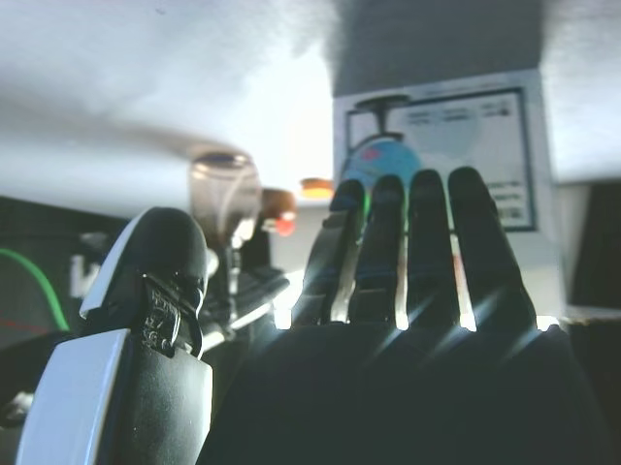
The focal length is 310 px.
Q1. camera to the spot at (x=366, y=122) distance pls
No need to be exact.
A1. In camera coordinates, the spot at (x=366, y=122) has a depth of 21 cm.

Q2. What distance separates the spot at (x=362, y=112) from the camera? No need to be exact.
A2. The photo places the spot at (x=362, y=112) at a depth of 21 cm.

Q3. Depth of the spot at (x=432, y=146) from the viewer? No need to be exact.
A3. The camera's distance to the spot at (x=432, y=146) comes out to 19 cm.

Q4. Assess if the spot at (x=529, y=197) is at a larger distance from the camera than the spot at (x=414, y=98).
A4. No.

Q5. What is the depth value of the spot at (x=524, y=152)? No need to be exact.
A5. From the viewpoint of this photo, the spot at (x=524, y=152) is 17 cm away.

